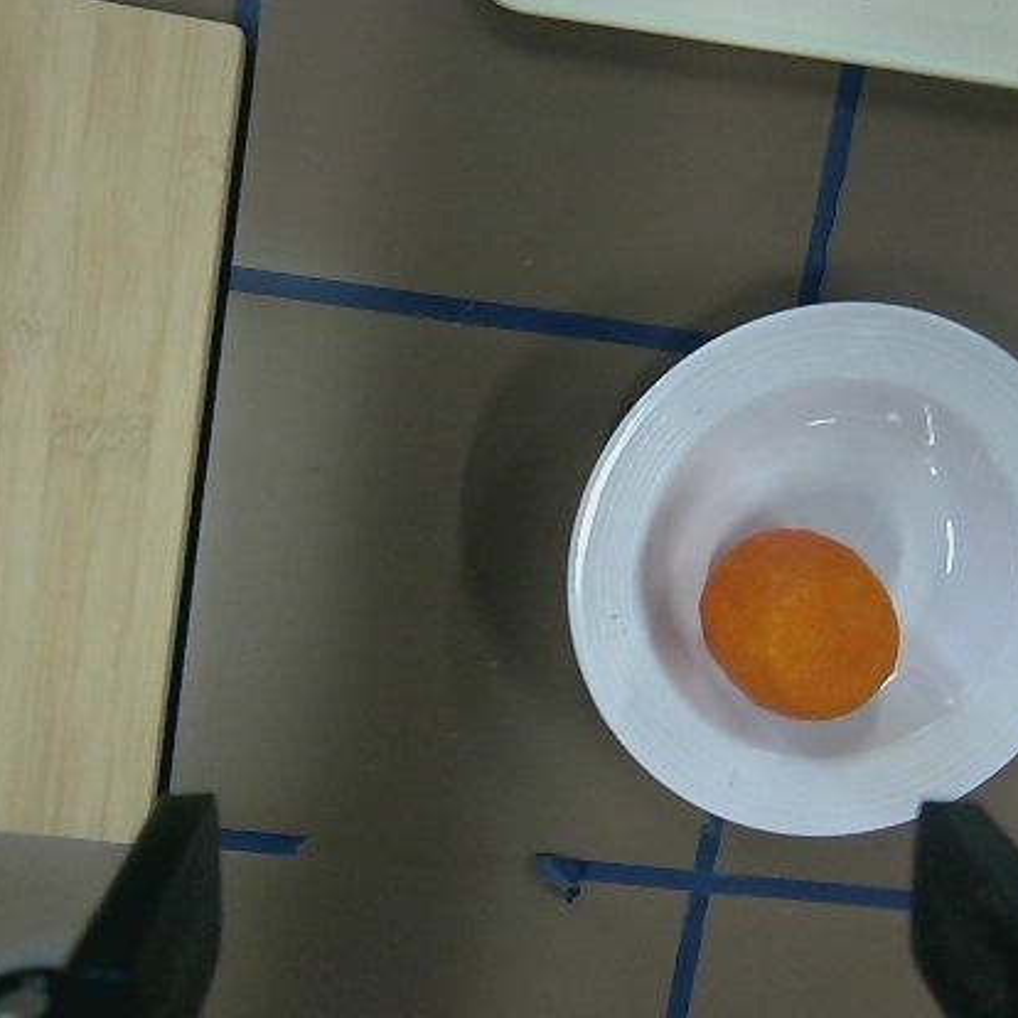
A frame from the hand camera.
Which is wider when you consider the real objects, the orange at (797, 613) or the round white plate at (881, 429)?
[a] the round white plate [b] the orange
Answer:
a
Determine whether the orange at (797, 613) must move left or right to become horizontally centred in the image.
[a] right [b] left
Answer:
b
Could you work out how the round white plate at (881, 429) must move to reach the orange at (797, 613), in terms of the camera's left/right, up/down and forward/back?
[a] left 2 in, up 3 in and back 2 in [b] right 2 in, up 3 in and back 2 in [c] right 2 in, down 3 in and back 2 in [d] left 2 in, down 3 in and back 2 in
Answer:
d
